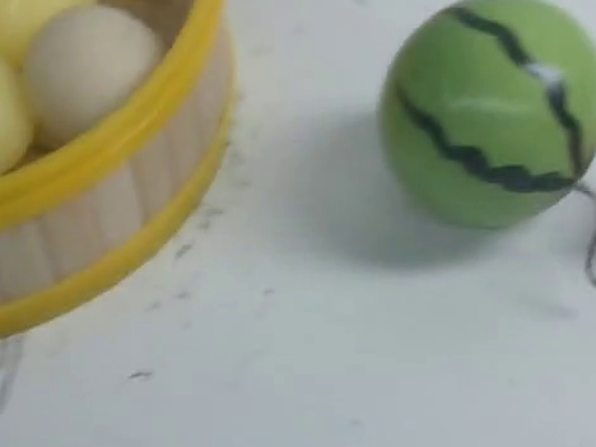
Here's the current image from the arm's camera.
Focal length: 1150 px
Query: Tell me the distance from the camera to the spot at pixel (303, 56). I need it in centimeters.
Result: 47.5
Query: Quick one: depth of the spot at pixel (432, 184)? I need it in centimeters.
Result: 38.3
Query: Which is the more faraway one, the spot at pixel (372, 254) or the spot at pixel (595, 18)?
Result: spot at pixel (595, 18)
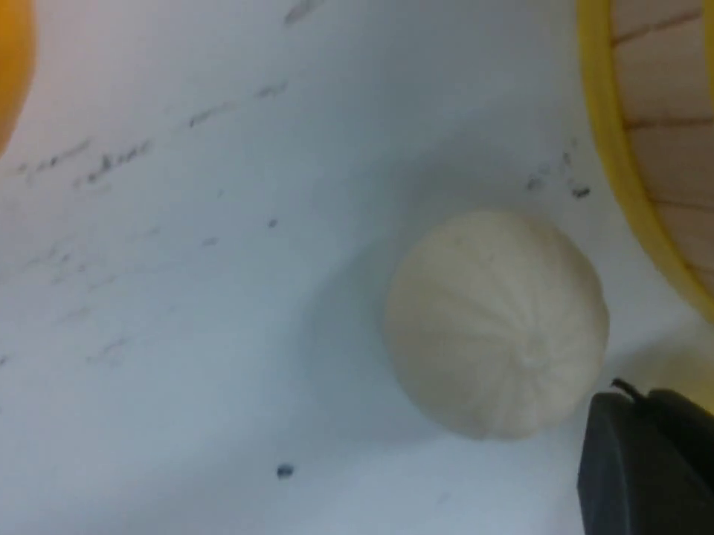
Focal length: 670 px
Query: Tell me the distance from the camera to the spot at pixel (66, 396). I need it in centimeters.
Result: 16.9
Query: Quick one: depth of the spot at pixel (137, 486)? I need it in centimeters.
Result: 17.4
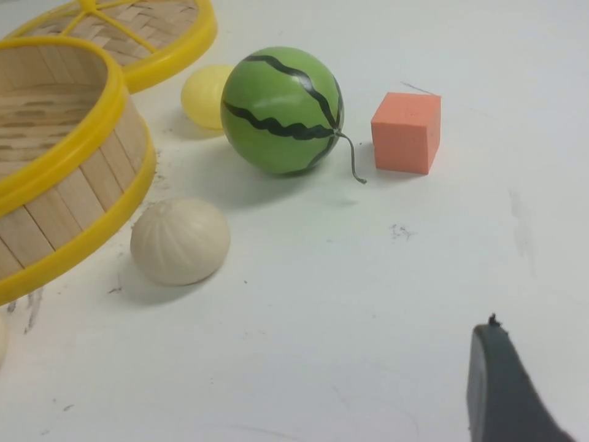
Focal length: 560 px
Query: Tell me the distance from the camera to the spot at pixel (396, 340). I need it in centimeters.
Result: 26.5
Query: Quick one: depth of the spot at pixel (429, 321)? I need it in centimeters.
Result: 26.8
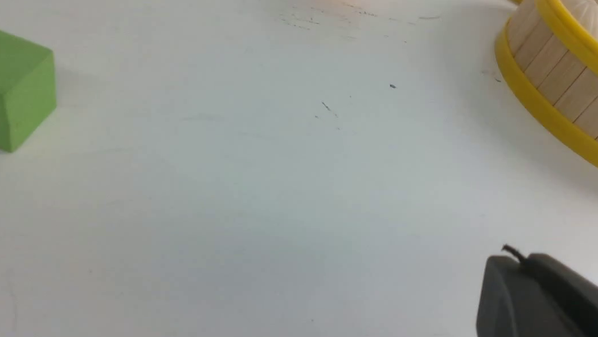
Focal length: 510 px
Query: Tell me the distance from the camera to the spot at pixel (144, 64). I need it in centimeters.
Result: 28.4
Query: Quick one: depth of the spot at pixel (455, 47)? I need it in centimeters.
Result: 40.8
